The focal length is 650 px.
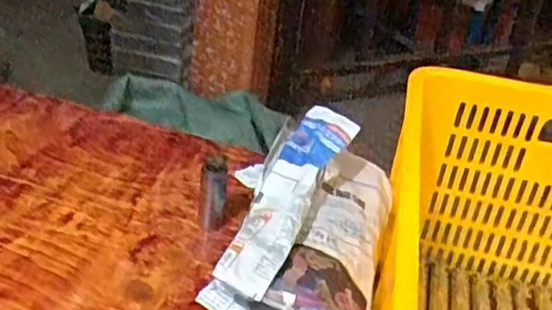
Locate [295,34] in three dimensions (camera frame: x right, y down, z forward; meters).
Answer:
(0.065, -0.402, 2.182)

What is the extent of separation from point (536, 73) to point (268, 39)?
4.366ft

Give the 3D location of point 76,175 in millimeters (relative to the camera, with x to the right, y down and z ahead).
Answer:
(-215, 22, 689)

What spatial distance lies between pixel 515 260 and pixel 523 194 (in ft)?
0.350

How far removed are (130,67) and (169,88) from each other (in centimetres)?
81.8

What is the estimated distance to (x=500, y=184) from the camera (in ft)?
2.858

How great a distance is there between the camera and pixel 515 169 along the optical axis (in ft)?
2.811

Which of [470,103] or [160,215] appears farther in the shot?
[470,103]

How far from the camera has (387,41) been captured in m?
2.383

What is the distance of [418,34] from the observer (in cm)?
254.5

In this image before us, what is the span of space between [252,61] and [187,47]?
8.11 inches

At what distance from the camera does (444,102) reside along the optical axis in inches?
32.38

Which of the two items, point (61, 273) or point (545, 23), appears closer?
point (61, 273)

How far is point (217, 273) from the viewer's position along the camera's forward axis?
1.588 feet

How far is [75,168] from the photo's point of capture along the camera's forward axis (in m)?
0.701

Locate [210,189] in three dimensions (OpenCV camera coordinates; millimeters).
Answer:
(-61, 32, 610)

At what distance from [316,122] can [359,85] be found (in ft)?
5.900

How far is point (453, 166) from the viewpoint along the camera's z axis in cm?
86.7

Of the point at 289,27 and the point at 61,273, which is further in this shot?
the point at 289,27

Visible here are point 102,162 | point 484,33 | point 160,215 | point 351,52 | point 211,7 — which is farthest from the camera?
point 484,33

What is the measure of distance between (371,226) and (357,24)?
5.396ft

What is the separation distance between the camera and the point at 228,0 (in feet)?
6.150

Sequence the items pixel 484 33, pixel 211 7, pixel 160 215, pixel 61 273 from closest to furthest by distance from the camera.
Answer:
1. pixel 61 273
2. pixel 160 215
3. pixel 211 7
4. pixel 484 33
